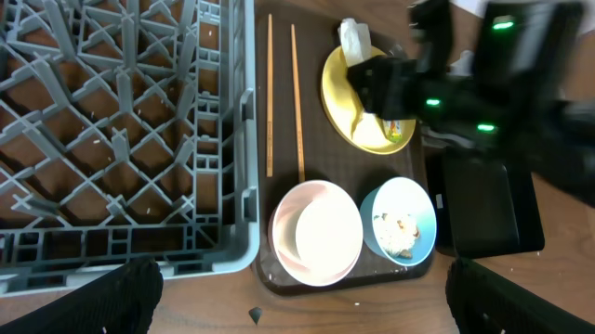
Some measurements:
Toward the dark brown serving tray seen at 358,170, the chopstick seen at 294,49 must move in the image in this vertical direction: down.
Compared with the dark brown serving tray seen at 358,170, the jaws are further to the left in the image.
